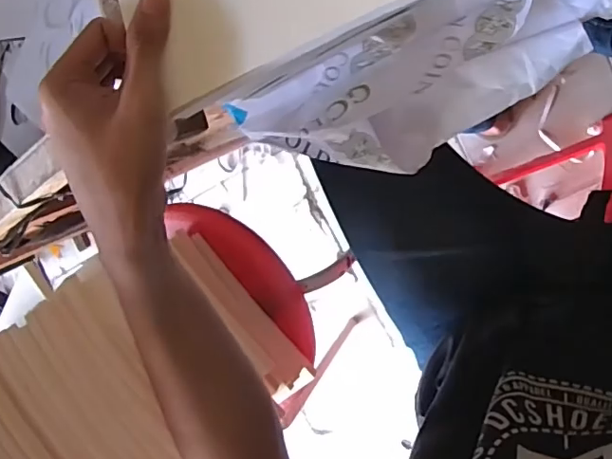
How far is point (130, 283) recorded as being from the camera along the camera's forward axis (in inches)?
11.59

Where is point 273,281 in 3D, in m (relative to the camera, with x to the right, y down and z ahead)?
(-0.040, 0.061, 0.687)

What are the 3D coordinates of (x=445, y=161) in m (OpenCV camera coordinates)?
(0.132, -0.064, 0.539)

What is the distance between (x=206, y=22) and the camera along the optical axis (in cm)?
28.1

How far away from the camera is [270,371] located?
0.64 m

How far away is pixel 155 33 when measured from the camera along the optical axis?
27.8 cm

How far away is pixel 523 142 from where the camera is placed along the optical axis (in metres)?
0.95

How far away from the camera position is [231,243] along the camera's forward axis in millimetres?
689

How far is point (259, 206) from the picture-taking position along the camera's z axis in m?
1.21

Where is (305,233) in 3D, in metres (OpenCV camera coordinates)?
(-0.001, 0.007, 1.168)

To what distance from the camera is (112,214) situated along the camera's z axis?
27.6 cm

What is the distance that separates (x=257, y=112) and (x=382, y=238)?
0.17 meters

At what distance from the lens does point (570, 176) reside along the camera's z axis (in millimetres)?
944
